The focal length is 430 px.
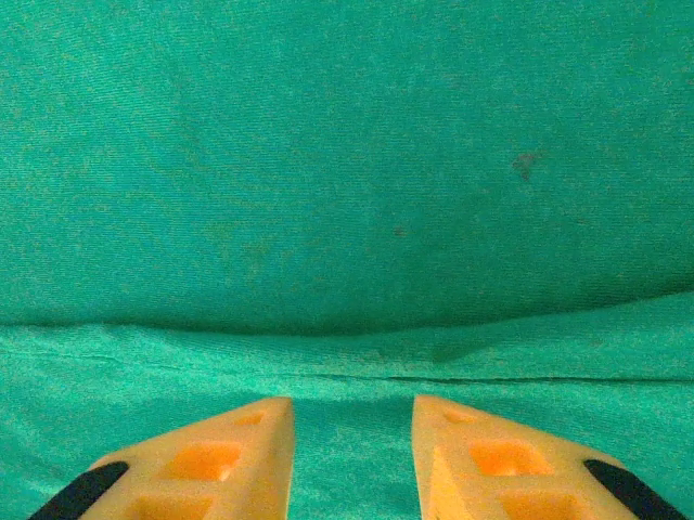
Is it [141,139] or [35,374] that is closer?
[141,139]

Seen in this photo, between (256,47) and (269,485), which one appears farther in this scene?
(256,47)

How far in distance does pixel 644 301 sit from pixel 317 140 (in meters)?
0.084

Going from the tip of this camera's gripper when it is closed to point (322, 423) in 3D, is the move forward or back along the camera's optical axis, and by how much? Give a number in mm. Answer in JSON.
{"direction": "forward", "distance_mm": 31}

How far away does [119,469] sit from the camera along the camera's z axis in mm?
61

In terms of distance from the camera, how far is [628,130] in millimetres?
87

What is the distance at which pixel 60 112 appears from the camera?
131mm

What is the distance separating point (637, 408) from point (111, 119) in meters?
0.159

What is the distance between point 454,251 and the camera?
0.338ft

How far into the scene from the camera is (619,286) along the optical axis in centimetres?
9.3

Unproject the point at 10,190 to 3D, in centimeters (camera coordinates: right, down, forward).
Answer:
(-11.7, -2.3, 14.4)

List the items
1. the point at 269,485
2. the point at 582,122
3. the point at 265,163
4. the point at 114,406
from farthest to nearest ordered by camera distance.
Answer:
the point at 114,406 > the point at 265,163 > the point at 582,122 > the point at 269,485

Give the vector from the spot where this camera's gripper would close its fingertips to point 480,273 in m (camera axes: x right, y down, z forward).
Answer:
(0.031, -0.031, 0.009)

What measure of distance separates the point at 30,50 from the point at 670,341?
18.9 centimetres

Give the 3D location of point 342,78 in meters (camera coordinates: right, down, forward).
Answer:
(-0.002, -0.043, 0.102)

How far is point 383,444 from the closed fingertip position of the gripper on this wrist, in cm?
3.4

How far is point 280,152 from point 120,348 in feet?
0.290

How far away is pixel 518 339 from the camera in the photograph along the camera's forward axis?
0.326ft

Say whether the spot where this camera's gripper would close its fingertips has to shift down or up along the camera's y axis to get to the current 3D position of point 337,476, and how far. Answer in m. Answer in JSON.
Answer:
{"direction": "down", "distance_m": 0.031}

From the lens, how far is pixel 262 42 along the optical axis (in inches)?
4.16

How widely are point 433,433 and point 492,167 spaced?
59mm

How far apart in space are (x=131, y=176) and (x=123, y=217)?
1.4 cm

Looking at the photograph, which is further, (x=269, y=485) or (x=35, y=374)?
(x=35, y=374)

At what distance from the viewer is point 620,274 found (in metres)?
0.093

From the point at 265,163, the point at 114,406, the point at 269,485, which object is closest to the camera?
the point at 269,485

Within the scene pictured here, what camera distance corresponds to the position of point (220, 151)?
116mm

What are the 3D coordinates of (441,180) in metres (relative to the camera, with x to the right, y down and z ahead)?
(0.021, -0.018, 0.100)
